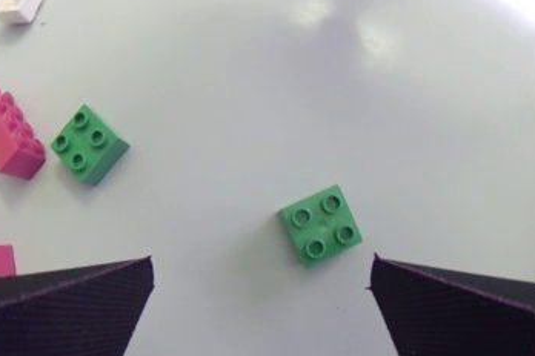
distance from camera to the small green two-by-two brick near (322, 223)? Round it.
Roughly 16 centimetres.
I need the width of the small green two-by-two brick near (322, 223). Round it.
Best guess: 3 centimetres.
